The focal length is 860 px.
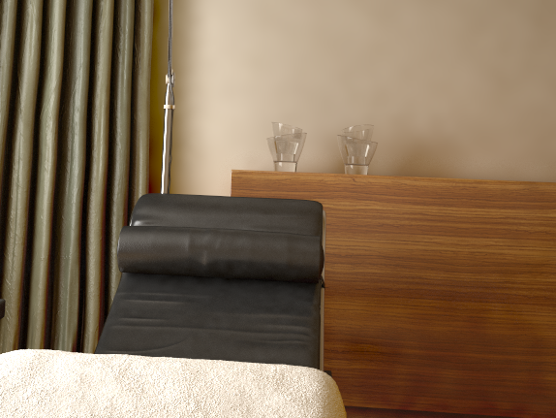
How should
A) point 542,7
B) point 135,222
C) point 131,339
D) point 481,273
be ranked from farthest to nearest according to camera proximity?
1. point 542,7
2. point 481,273
3. point 135,222
4. point 131,339

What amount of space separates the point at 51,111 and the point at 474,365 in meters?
1.75

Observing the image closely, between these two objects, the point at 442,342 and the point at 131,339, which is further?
the point at 442,342

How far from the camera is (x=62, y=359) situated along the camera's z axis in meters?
1.46

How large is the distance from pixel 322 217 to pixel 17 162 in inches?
47.1

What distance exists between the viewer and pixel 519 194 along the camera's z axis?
307 cm

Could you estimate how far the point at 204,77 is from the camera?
355 centimetres

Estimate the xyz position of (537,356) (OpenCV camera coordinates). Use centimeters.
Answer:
(89, 50, 307)

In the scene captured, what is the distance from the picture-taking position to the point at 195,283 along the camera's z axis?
2.41 metres

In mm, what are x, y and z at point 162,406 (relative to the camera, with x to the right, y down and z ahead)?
(-175, 295, 1311)

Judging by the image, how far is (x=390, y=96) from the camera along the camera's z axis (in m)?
3.52

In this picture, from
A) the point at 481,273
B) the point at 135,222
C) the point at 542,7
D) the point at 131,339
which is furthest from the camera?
the point at 542,7

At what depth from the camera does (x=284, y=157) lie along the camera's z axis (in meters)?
3.21

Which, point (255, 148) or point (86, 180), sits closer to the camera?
point (86, 180)

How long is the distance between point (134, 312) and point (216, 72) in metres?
1.52

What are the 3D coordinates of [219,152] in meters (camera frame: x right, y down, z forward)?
(-0.24, -0.23, 3.55)

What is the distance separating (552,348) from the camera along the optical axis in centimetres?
307

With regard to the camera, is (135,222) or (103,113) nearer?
(135,222)

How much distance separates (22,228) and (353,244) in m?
1.18

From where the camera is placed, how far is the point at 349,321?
310cm

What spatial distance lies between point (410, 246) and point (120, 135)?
1160 mm

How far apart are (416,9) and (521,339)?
1.37 meters

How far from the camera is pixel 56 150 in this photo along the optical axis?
310cm
